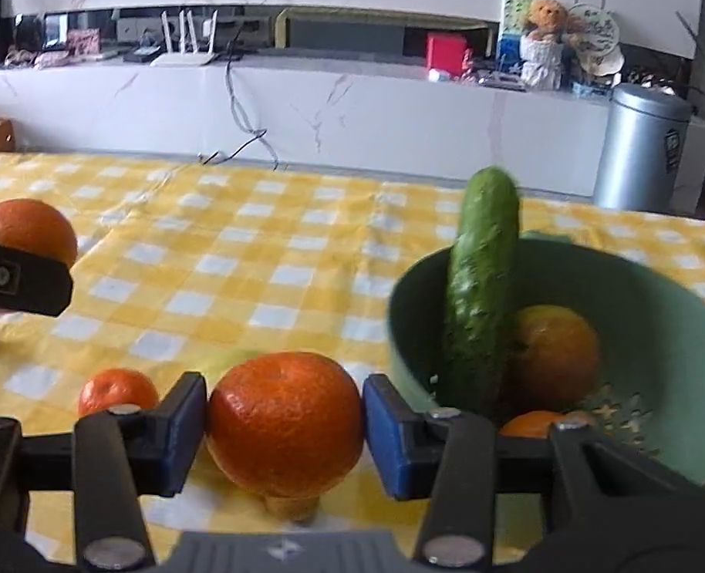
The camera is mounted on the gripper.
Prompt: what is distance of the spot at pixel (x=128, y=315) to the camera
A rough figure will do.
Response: Roughly 378 millimetres.

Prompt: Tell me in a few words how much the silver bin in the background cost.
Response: Can't tell from the photo.

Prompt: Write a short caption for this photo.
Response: Gripper sorting fruit on a checked tablecloth

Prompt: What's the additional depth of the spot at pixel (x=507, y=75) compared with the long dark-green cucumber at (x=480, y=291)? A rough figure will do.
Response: Roughly 1466 millimetres.

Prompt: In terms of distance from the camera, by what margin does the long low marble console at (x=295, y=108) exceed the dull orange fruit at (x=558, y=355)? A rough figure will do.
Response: Roughly 1431 millimetres.

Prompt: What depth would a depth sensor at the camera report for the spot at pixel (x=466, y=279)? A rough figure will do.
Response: Roughly 291 millimetres.

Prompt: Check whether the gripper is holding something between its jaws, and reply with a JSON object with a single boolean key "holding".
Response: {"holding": true}

